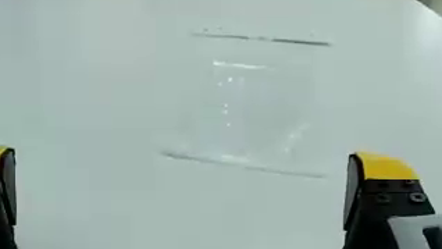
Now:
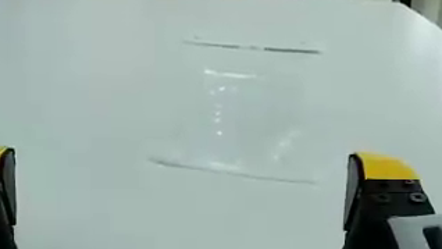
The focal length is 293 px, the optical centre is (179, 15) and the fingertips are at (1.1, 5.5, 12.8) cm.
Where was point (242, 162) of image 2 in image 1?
[251, 154]
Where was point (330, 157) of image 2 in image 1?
[335, 152]
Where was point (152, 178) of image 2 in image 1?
[159, 171]
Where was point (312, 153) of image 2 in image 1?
[320, 147]
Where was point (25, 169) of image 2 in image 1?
[27, 165]
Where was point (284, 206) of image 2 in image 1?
[292, 200]
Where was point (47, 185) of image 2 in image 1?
[52, 179]
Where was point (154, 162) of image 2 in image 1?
[161, 154]
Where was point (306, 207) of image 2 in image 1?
[312, 203]
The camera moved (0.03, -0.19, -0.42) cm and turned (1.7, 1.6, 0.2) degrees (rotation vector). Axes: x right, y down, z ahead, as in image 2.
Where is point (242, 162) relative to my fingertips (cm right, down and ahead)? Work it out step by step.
Same point in image 1: (251, 154)
Lens distortion: too large to triangulate
Depth ≈ 27.4 cm
Right of the camera ≈ 6.5 cm
Down from the camera ≈ 15.3 cm
From the fingertips = (right, down, depth) - fingertips = (6.5, 15.3, 27.4) - (1.1, 5.5, 12.8) = (5.4, 9.8, 14.6) cm
Between the fingers? no
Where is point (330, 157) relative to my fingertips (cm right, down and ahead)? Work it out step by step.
Same point in image 1: (335, 152)
Lens distortion: too large to triangulate
Depth ≈ 25.9 cm
Right of the camera ≈ 16.2 cm
Down from the camera ≈ 15.4 cm
From the fingertips = (right, down, depth) - fingertips = (16.2, 15.4, 25.9) - (1.1, 5.5, 12.8) = (15.1, 9.9, 13.1) cm
Between the fingers? no
